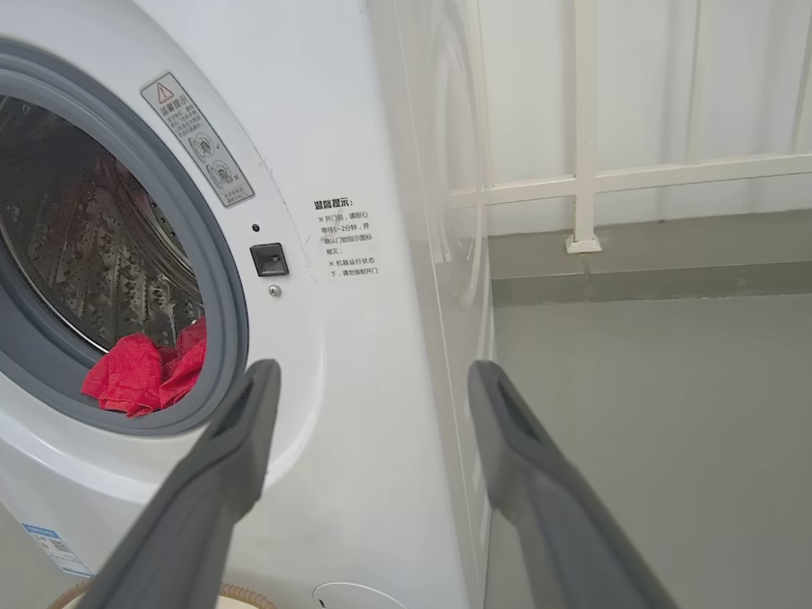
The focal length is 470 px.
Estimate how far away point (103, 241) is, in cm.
66.6
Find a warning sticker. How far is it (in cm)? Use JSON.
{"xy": [163, 93], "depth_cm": 26.5}
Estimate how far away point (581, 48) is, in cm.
81.2
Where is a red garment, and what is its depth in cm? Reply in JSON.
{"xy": [142, 376], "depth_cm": 45.7}
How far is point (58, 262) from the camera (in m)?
0.610
